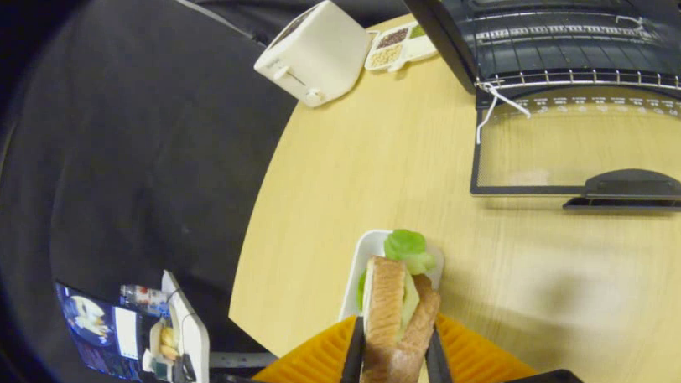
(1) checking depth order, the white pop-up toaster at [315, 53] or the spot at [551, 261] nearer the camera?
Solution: the spot at [551, 261]
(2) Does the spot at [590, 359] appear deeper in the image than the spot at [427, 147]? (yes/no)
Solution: no
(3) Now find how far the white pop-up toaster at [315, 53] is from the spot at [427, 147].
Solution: 23.6cm
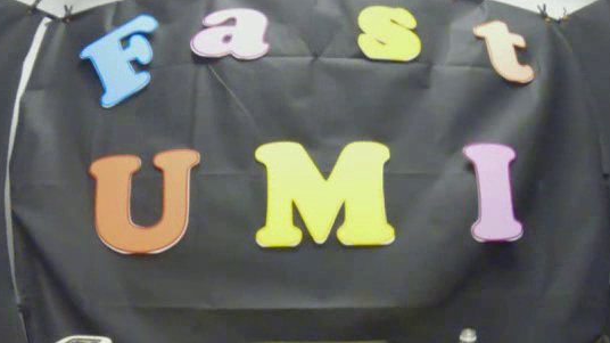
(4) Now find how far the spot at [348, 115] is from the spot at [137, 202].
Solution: 61.4cm
